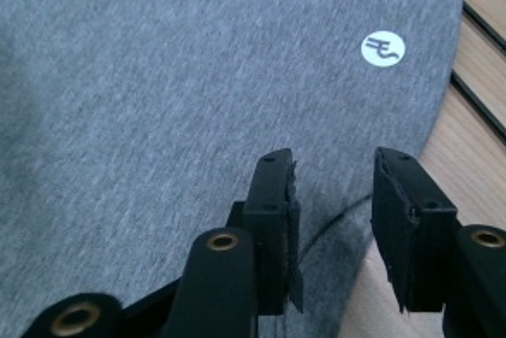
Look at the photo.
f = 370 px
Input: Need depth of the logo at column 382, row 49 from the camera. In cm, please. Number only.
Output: 15.6
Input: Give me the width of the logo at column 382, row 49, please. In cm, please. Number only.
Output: 1.8
